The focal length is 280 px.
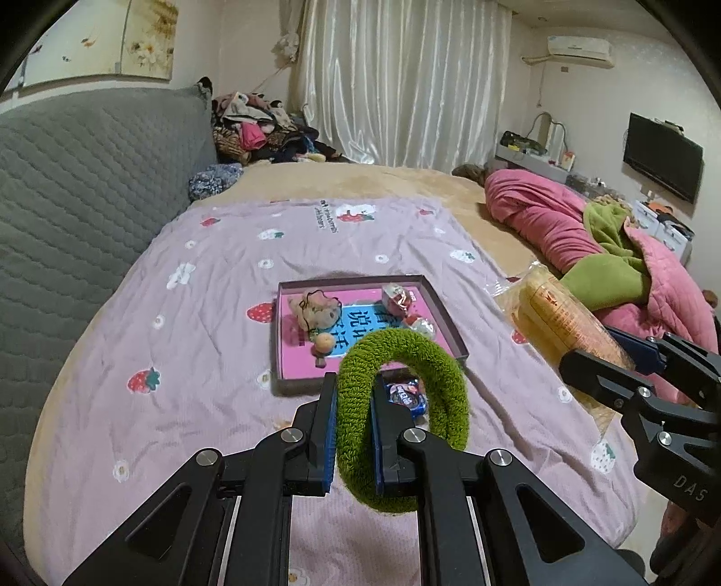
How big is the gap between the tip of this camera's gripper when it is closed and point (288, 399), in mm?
284

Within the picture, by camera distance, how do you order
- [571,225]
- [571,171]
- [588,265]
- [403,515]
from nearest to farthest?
[403,515] → [588,265] → [571,225] → [571,171]

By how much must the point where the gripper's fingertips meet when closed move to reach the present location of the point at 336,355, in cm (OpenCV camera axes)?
(-3.2, 4.1, 31.5)

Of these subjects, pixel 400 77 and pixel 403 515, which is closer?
pixel 403 515

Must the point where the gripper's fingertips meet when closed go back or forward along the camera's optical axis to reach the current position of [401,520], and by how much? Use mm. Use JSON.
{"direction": "forward", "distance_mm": 116}

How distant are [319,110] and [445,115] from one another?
1.280 metres

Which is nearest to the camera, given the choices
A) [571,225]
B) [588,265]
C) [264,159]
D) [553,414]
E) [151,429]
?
[151,429]

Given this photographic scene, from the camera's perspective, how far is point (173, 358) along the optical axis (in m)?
0.390

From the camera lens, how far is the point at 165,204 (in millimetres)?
827

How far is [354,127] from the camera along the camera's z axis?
2.121 meters

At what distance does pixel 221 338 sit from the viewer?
44.2cm

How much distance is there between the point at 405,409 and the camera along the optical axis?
0.311 ft

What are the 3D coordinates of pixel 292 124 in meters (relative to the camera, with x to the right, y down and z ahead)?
(-0.467, -1.358, 1.689)

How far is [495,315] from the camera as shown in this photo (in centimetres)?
54.0

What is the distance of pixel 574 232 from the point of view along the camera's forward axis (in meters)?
0.665

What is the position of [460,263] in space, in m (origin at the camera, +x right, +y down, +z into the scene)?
(0.272, -0.120, 0.686)

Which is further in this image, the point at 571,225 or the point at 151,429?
the point at 571,225

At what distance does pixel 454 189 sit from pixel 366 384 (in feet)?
4.732

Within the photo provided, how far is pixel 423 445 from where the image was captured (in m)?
0.074

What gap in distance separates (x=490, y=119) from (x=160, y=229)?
324.5 cm

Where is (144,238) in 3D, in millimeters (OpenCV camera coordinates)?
(-693, -232, 696)

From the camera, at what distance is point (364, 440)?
98 mm

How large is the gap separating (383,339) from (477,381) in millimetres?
358

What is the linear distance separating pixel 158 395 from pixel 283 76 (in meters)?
2.698

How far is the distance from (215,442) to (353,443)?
11.79 inches

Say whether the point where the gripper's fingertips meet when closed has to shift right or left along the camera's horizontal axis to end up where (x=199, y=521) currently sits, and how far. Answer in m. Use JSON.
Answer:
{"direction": "left", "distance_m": 0.035}

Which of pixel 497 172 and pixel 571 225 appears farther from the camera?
pixel 497 172
